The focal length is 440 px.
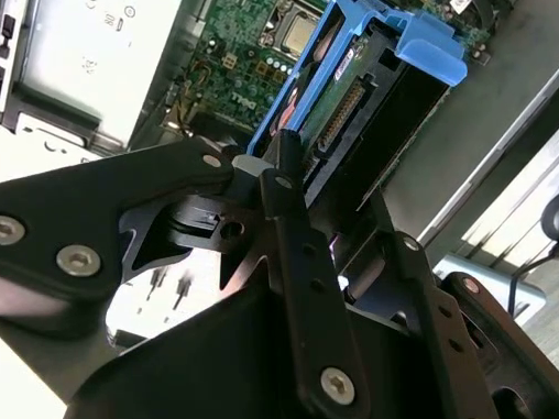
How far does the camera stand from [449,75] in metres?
0.119

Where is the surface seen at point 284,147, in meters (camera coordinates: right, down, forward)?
(0.002, -0.020, 0.141)

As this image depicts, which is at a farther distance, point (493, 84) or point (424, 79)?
point (493, 84)

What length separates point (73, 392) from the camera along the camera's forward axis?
62mm

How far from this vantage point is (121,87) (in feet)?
0.958

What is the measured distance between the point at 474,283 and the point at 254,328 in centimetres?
7.4

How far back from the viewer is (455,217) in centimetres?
32.9

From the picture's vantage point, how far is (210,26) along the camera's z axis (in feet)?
1.321

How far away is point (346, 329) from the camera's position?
77mm

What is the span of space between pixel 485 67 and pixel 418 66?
324 mm

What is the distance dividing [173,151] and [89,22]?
0.697 feet

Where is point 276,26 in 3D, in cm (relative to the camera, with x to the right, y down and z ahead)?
(-0.2, -16.9, 39.9)

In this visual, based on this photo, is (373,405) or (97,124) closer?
(373,405)

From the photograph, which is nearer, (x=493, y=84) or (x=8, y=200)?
(x=8, y=200)

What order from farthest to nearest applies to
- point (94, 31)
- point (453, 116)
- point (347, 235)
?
point (453, 116) → point (94, 31) → point (347, 235)

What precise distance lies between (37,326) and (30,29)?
0.886 ft

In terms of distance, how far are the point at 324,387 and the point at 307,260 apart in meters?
0.030

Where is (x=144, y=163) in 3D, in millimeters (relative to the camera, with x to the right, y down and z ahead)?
(-30, -10, 98)

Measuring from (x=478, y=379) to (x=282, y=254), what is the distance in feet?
0.144

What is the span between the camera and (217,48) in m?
0.412

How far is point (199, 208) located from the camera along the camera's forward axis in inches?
4.16

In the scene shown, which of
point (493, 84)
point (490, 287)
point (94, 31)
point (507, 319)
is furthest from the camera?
point (490, 287)

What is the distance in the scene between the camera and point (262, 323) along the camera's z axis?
79mm
